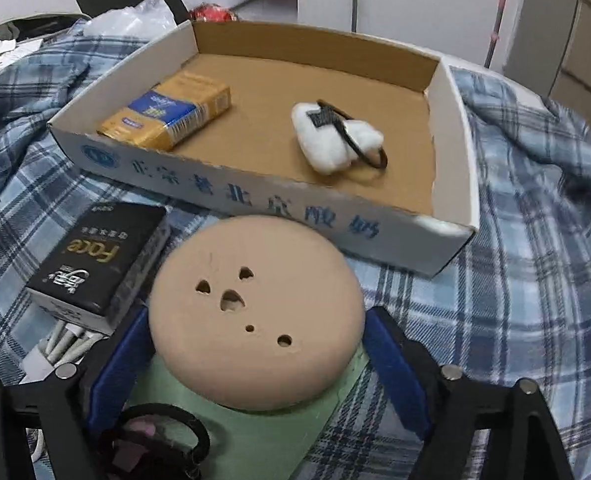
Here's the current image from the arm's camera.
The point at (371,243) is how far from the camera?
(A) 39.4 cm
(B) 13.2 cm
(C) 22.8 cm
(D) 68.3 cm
(B)
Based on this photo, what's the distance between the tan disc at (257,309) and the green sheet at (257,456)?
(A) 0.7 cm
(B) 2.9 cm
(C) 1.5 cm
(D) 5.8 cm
(D)
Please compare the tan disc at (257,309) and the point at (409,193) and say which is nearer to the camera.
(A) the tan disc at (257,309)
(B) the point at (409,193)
(A)
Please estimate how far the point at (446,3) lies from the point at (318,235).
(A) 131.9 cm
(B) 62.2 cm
(A)
